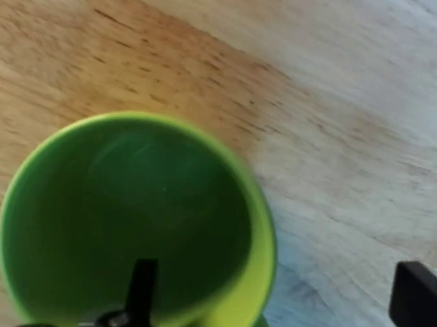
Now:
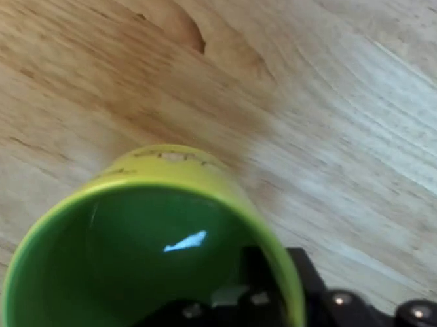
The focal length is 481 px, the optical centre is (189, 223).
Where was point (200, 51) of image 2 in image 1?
hidden
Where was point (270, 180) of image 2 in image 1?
out of view
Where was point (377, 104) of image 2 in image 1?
out of view
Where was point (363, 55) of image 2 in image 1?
hidden
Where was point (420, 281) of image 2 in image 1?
out of view
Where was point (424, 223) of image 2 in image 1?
out of view
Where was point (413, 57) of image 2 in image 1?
out of view
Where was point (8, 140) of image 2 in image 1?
out of view
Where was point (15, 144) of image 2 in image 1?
out of view
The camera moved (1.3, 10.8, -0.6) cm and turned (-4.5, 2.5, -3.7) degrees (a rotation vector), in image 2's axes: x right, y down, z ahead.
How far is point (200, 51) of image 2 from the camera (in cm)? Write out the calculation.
Same point in image 1: hidden, so can't triangulate
Estimated depth ≈ 25.7 cm
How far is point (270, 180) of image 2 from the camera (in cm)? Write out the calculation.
Same point in image 1: out of view, so can't triangulate
Estimated depth ≈ 28.0 cm
